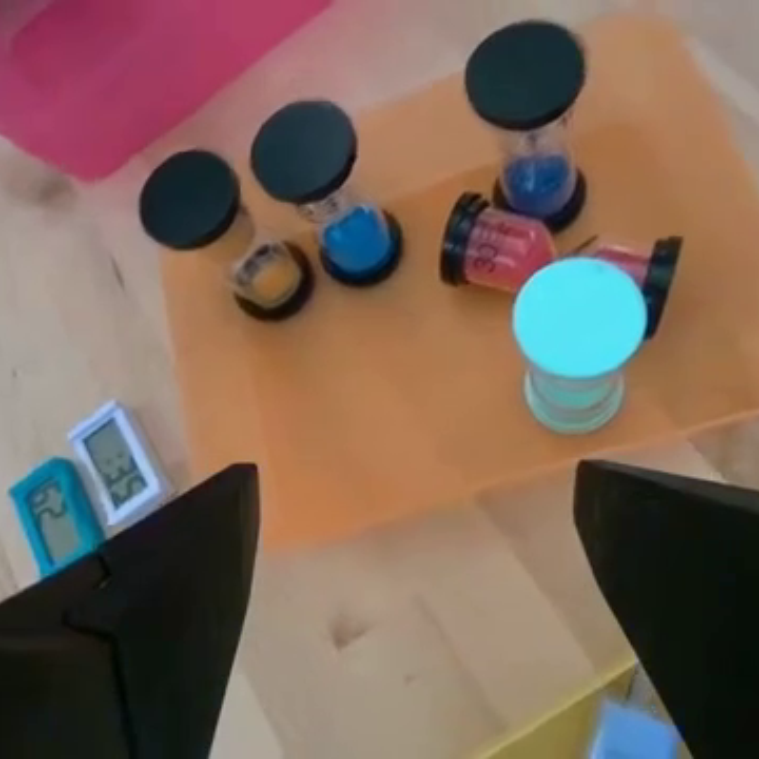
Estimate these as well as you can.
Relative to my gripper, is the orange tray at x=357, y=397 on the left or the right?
Looks like left.
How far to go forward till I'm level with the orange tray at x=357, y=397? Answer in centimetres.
Approximately 23.2 cm.
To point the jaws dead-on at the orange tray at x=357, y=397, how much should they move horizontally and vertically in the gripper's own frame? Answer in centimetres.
Move 1.3 cm to the left and 7.9 cm down.
